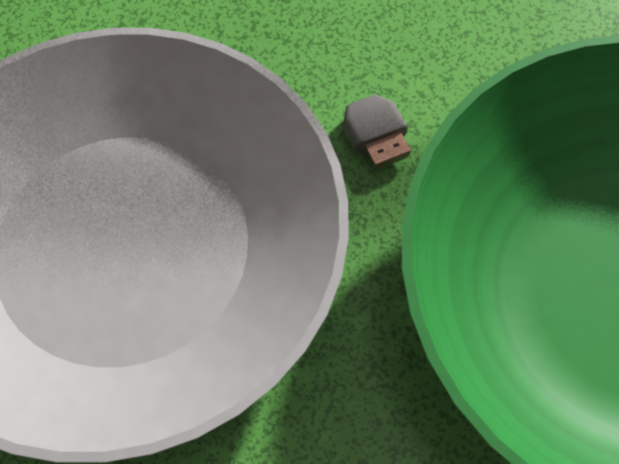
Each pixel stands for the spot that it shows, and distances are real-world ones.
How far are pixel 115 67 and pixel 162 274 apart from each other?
79 mm

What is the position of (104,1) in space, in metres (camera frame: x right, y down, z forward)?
(-0.082, -0.092, 0.350)

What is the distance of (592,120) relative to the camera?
0.999 ft

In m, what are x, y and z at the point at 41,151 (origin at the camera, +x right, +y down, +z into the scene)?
(-0.096, -0.029, 0.312)

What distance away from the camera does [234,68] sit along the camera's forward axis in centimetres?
30.8

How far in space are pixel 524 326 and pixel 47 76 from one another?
7.36 inches

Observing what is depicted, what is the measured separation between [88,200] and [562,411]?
0.568ft

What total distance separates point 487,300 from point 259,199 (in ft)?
0.276

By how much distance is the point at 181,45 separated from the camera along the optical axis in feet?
1.023

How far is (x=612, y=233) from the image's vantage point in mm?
299

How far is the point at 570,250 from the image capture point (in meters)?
0.296

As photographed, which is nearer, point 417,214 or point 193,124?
point 417,214

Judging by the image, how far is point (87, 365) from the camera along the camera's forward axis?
280 millimetres

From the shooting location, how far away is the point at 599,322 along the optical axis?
0.934 ft

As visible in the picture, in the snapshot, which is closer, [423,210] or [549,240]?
[423,210]

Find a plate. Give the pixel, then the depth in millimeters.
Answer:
(155, 240), 299 millimeters

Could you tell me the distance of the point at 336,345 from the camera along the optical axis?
286mm
